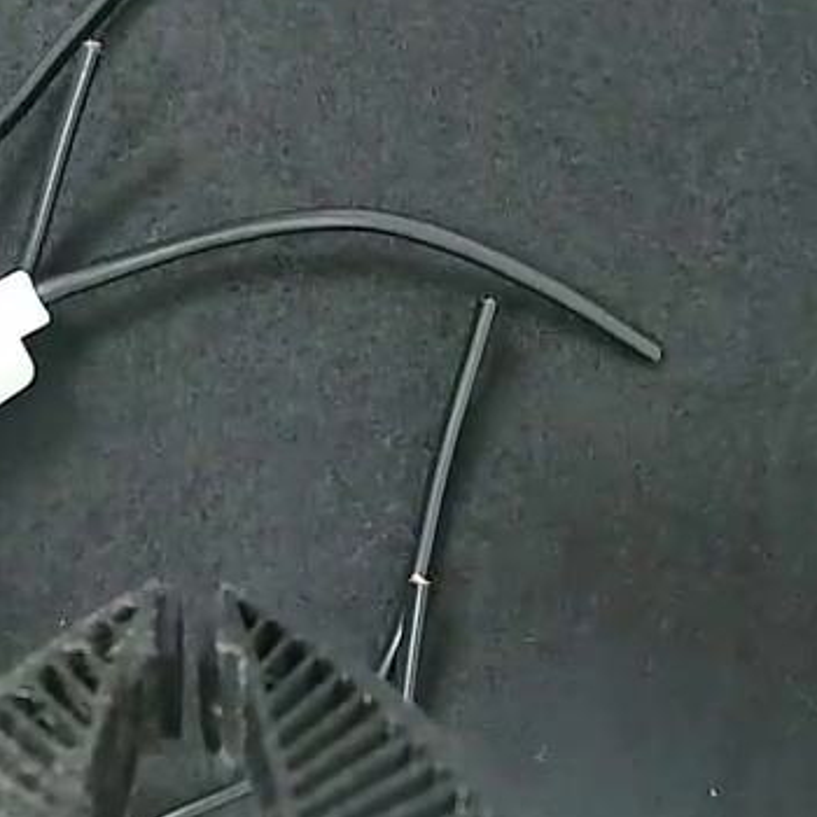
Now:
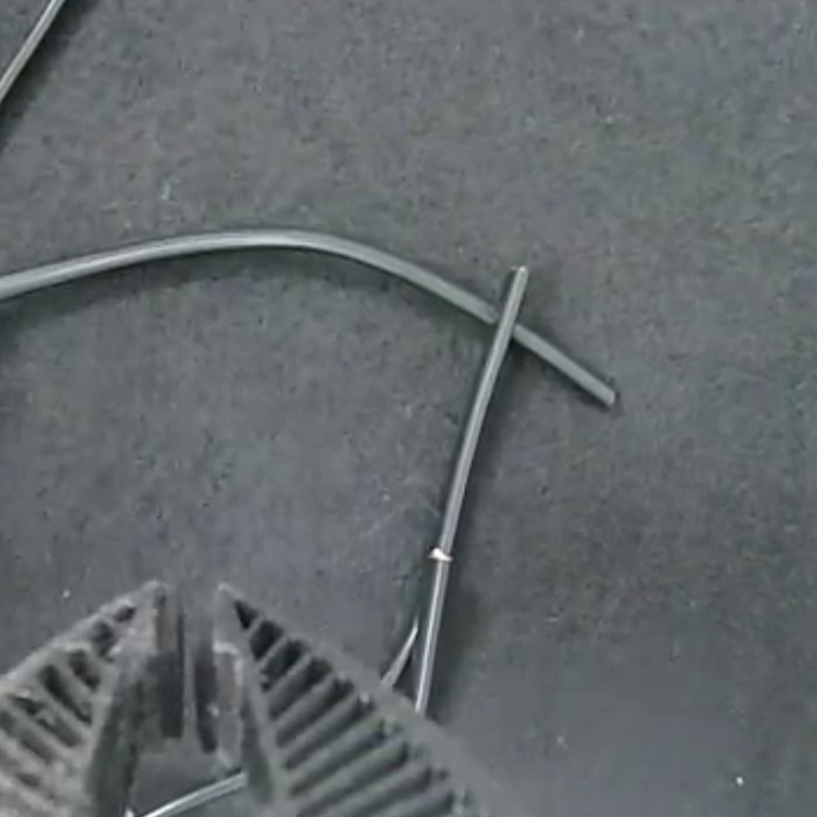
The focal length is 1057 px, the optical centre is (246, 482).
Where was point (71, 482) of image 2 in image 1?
[66, 514]
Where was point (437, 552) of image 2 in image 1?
[416, 576]
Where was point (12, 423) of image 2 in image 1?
[10, 459]
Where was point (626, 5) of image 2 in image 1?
[588, 54]
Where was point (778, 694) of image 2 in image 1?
[748, 708]
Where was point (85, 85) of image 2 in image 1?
[76, 137]
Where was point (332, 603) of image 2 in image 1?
[318, 627]
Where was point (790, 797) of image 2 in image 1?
[762, 808]
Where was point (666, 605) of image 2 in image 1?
[638, 624]
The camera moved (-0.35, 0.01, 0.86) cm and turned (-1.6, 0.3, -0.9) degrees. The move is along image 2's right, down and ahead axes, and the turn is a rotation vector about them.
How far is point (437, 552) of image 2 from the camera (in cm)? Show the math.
In image 1: (416, 576)
Lens distortion: small
With the camera's turn undone = (416, 576) rotated by (1.6, -0.3, 0.9) degrees = (409, 549)
Disparity in x = 409 - 437 = -28 px
Pixels from centre = 409 - 246 = 163 px
Depth = (focal length * move right - pixels from centre * move ahead) / disparity = (1057 * (-0.35) - 163 * 0.86) / (-28) = (-369.95 - 140.18) / (-28) = -510.13 / (-28) = 18.2 cm
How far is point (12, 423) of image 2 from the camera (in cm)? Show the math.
In image 1: (10, 459)
Lens distortion: small
With the camera's turn undone = (10, 459) rotated by (1.6, -0.3, 0.9) degrees = (5, 426)
Disparity in x = 5 - 12 = -7 px, too small to triangulate
Depth by eye: about 20.5 cm
